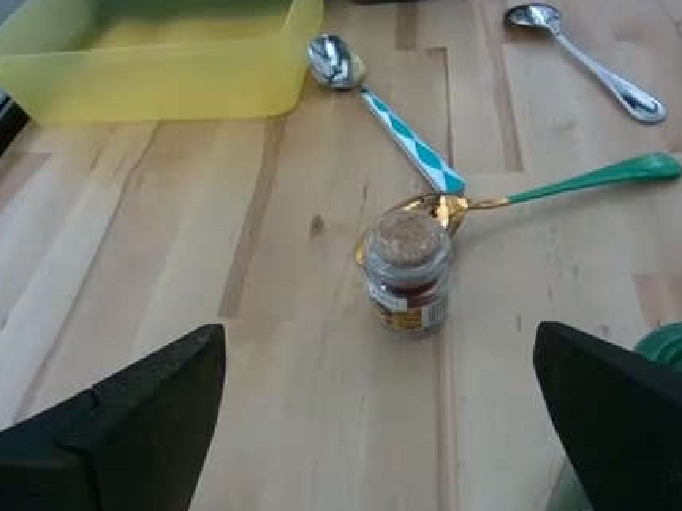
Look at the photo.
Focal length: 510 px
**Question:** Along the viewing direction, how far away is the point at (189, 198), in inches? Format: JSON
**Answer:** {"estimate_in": 13.7}

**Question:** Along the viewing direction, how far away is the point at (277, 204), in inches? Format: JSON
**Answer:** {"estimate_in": 13.1}

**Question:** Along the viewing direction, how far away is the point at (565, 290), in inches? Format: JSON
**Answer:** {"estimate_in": 10.4}

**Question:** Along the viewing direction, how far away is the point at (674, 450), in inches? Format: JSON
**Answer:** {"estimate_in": 2.7}

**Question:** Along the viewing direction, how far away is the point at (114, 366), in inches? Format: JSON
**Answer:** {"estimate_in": 10.7}

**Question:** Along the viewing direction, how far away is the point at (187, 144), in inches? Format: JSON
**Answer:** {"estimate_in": 15.2}

